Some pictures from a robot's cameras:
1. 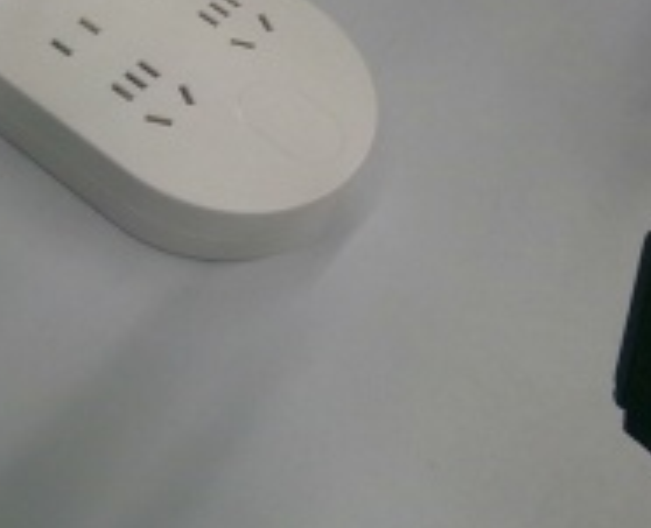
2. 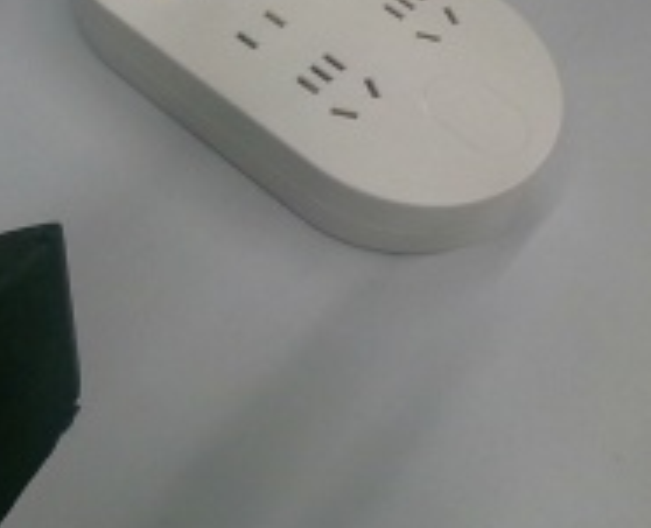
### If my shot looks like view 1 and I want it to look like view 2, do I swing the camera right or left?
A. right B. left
B. left

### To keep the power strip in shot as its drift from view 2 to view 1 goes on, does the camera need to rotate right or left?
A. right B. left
B. left

